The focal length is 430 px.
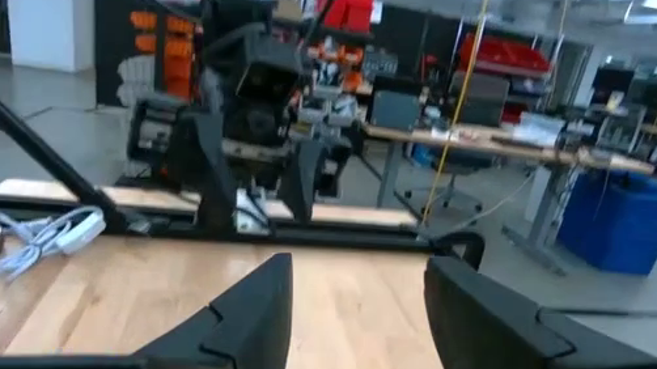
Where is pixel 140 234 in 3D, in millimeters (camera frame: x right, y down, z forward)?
(-268, 72, 590)

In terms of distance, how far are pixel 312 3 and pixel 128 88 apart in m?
1.25

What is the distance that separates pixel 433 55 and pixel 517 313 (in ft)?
17.48

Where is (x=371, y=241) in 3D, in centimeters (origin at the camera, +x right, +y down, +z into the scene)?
(6.8, 9.3, 68.3)

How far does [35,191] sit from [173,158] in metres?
0.49

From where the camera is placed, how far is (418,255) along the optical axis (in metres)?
0.70

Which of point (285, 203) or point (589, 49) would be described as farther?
point (589, 49)

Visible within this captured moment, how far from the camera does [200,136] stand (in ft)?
0.96

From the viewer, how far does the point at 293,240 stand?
2.141 feet

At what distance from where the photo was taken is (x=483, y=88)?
354.2cm

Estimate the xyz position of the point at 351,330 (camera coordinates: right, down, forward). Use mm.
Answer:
(26, 168, 481)

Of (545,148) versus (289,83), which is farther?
(545,148)

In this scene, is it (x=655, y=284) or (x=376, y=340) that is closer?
(x=376, y=340)

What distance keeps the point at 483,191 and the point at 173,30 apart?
3.02 metres

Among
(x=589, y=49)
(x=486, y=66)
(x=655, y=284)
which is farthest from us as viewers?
(x=589, y=49)

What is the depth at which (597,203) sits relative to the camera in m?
2.96

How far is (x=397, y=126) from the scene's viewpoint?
7.611 feet

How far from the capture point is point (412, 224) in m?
0.77

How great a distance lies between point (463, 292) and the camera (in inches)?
3.20

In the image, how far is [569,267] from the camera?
114.51 inches

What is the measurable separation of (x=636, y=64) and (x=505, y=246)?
12.003 feet

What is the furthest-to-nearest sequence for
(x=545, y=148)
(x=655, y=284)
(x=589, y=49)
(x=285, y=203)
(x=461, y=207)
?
(x=589, y=49)
(x=461, y=207)
(x=655, y=284)
(x=545, y=148)
(x=285, y=203)

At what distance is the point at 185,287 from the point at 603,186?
312.9 centimetres
